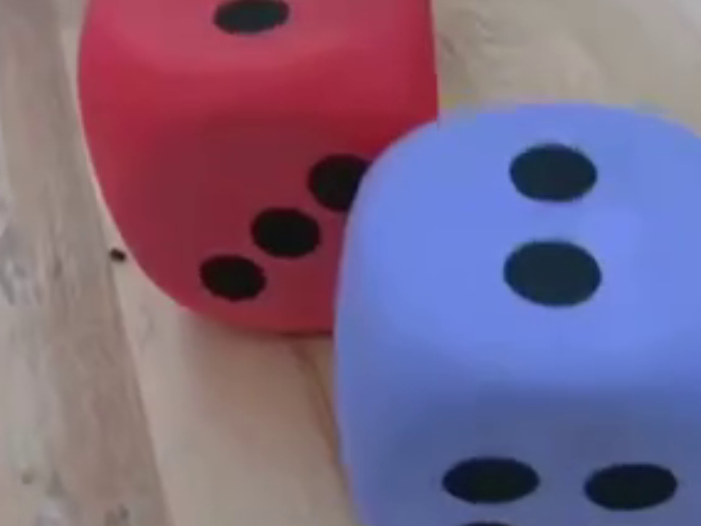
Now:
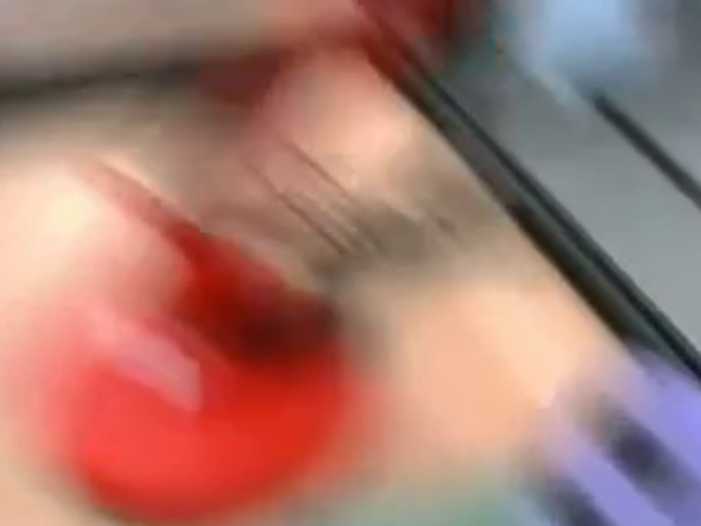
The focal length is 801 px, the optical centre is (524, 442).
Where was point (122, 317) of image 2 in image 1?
out of view
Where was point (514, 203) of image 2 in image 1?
out of view
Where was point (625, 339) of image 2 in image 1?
out of view
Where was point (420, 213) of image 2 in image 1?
out of view
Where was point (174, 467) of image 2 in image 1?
out of view
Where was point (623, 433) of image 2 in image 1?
out of view
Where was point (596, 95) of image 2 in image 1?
out of view
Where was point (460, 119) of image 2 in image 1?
out of view
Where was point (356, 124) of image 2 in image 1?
out of view
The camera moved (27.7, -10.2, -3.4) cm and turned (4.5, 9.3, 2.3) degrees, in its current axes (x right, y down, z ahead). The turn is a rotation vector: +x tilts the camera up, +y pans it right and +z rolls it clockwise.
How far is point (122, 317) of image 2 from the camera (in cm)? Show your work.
Same point in image 1: out of view, so can't triangulate
Depth ≈ 36.5 cm
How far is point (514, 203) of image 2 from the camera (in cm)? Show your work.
Same point in image 1: out of view, so can't triangulate
Depth ≈ 48.3 cm
